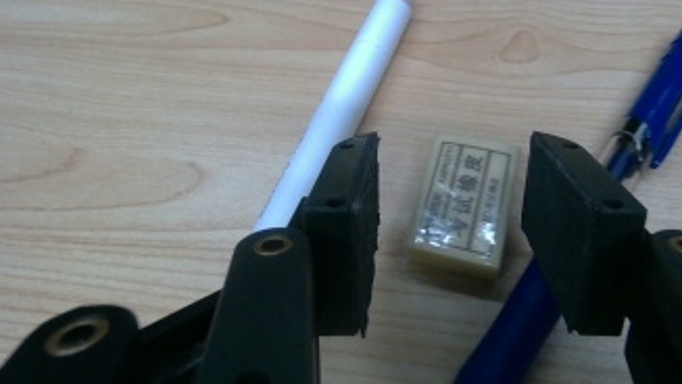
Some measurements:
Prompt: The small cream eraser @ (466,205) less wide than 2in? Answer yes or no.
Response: Yes

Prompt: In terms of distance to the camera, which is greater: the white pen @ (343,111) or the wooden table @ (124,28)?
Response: wooden table

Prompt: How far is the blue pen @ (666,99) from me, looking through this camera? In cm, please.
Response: 12.1

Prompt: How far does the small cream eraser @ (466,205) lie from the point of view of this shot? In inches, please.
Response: 4.2

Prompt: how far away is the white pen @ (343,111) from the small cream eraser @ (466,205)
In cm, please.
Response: 4.5

